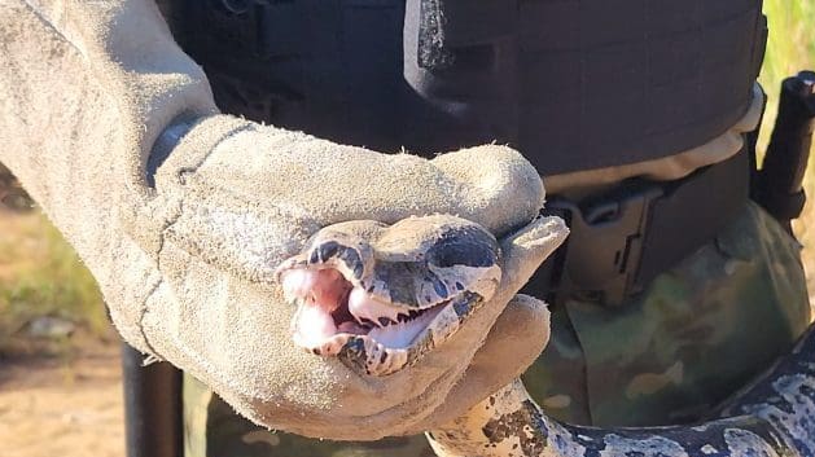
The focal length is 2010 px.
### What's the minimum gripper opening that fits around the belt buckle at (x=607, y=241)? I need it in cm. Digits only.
6.7

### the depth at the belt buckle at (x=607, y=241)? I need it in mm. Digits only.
1252

